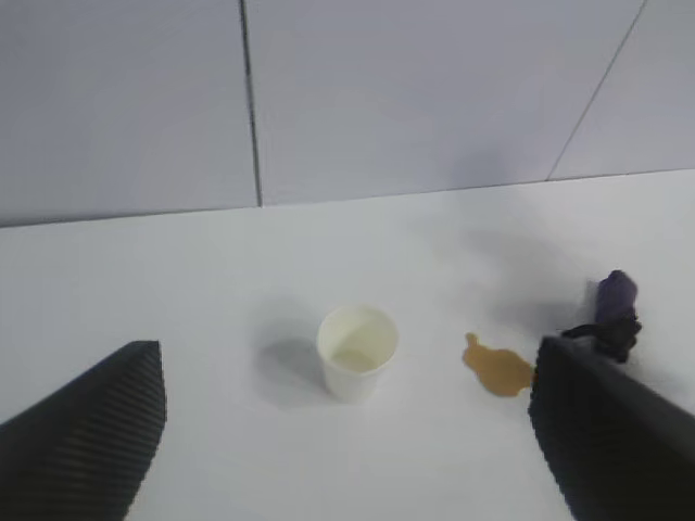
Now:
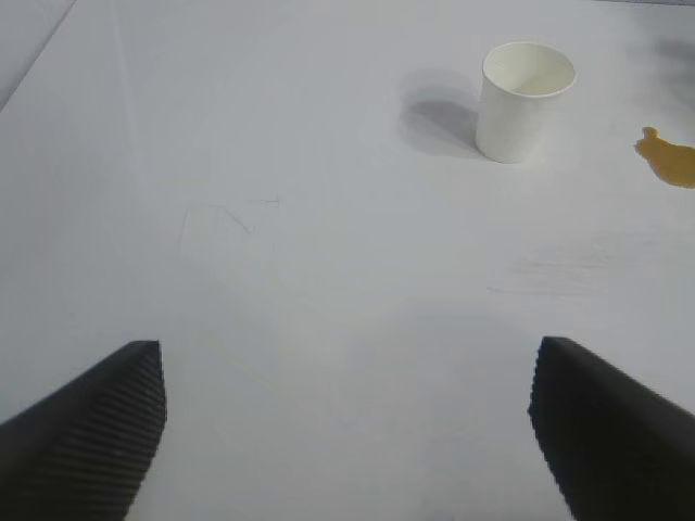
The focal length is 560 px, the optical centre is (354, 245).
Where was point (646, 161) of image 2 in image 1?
[472, 372]
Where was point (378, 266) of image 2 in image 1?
out of view
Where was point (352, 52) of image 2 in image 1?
[195, 292]
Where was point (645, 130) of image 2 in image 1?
[467, 337]
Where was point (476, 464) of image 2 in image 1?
out of view
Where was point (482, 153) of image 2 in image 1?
[331, 394]
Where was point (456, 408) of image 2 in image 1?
out of view
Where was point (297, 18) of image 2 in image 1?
[133, 259]
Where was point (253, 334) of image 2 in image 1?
out of view
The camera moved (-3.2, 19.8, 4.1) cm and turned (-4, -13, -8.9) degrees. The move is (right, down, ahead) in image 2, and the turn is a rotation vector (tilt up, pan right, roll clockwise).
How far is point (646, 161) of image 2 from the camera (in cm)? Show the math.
Same point in image 1: (472, 372)
Lens distortion: small
Without the rotation = (472, 372) rotated by (4, 13, 8.9) degrees = (590, 367)
Disparity in y = 367 − 161 = 206 px
Pixels from centre = 367 − 245 = 122 px
Depth = (focal length × move down − pixels from centre × move ahead) ÷ disparity = (560 × 19.8 − 122 × 4.1) ÷ 206 = (11088 − 500.2) ÷ 206 = 10587.8 ÷ 206 = 51.4 cm
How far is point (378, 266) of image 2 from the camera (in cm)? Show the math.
Same point in image 1: out of view, so can't triangulate
Estimated depth ≈ 43.7 cm
